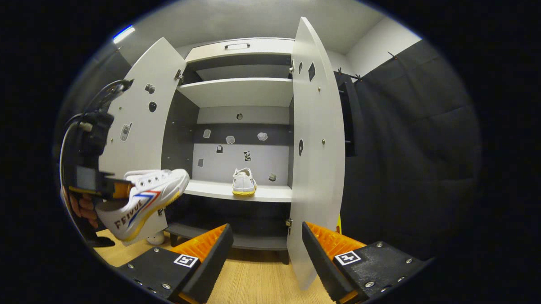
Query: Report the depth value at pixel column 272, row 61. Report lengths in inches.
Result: That's 20.4 inches.
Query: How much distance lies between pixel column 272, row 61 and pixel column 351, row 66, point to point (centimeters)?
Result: It comes to 187.3 centimeters.
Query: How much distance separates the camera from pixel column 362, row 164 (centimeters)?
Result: Roughly 81.8 centimeters.
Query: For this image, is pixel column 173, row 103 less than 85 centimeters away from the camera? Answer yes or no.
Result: yes
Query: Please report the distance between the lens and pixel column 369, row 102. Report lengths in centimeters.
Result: Approximately 82.3 centimeters.
